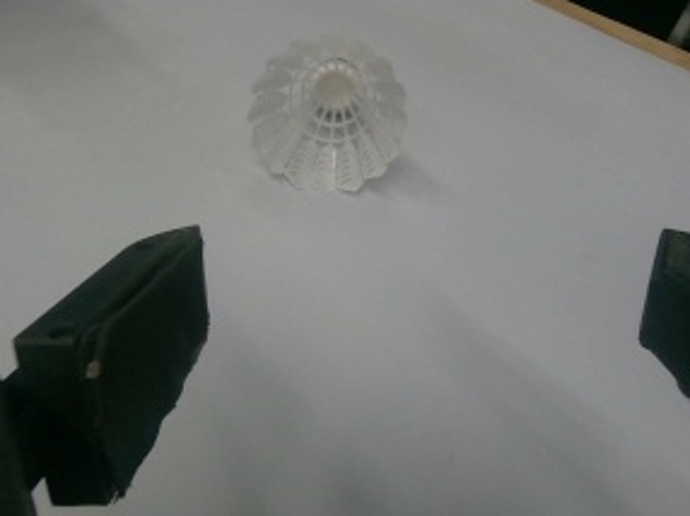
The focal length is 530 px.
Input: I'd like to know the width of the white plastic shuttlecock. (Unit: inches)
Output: Approx. 2.5 inches
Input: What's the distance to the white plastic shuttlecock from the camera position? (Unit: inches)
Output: Approx. 8.0 inches
